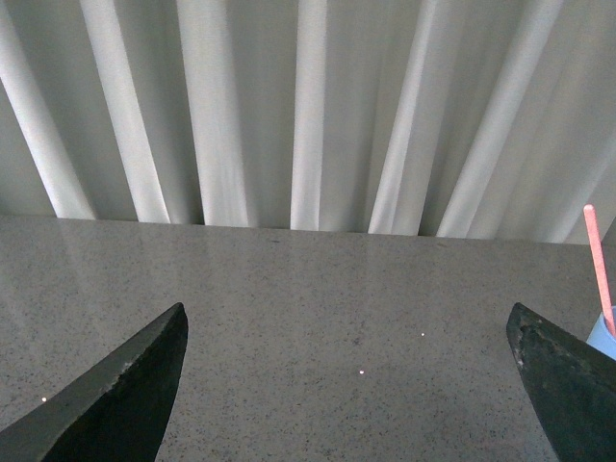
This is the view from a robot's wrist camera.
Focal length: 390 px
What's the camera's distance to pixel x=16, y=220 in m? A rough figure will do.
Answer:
0.70 m
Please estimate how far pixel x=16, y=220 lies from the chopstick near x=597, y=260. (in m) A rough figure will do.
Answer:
0.86 m
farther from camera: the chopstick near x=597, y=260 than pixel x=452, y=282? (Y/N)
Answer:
N
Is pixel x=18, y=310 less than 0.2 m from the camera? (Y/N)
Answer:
N
